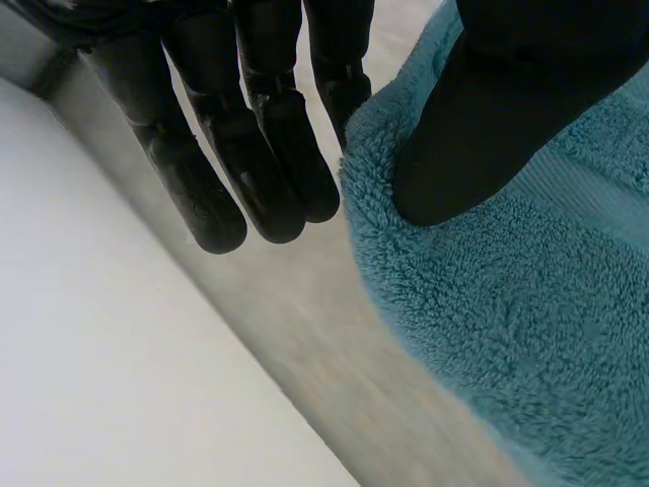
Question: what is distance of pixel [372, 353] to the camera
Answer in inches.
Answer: ~21.5 in

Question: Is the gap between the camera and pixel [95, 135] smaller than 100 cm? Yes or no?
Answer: Yes

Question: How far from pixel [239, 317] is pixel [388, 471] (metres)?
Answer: ~0.310 m

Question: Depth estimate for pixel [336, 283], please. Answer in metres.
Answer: ~0.589 m

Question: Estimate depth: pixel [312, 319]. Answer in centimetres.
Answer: ~59.0 cm

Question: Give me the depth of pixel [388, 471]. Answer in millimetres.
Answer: ~506 mm

